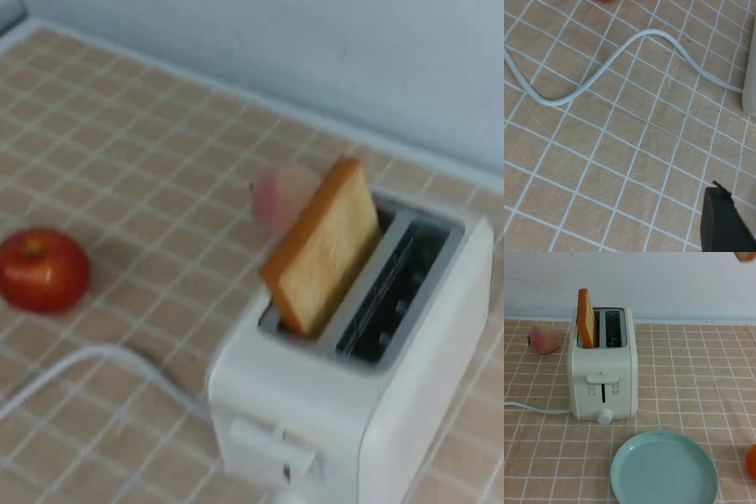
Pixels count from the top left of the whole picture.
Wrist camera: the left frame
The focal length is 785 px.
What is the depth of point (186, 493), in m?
0.601
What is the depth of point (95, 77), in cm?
95.8
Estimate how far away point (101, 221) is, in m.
0.796
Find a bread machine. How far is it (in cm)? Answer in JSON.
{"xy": [354, 383], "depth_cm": 46.8}
